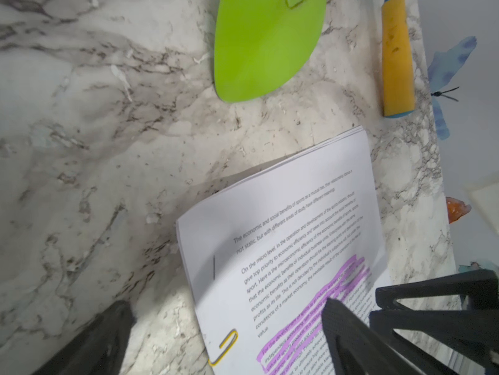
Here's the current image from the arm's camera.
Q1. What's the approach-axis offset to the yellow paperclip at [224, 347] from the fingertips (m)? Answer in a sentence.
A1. Depth-wise, along the approach, the yellow paperclip at [224, 347] lies in front of the fingers by 0.010 meters.

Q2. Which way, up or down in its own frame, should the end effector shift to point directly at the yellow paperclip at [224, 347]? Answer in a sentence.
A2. In the end effector's frame, pointing straight at the yellow paperclip at [224, 347] requires the gripper to move down.

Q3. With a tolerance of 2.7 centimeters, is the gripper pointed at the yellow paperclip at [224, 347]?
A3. No

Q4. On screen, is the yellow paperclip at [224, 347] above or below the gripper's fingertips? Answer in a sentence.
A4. In the photo, the yellow paperclip at [224, 347] is below the gripper's fingertips.

